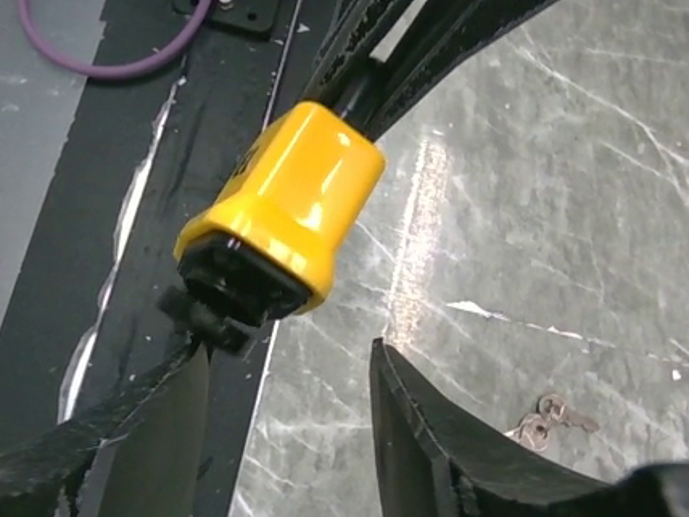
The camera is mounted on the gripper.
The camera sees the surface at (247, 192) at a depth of 0.12 m.
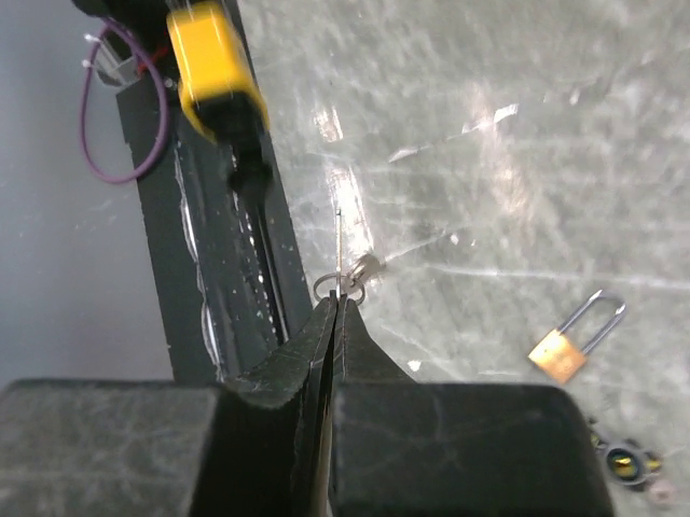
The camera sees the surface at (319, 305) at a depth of 0.14 m.
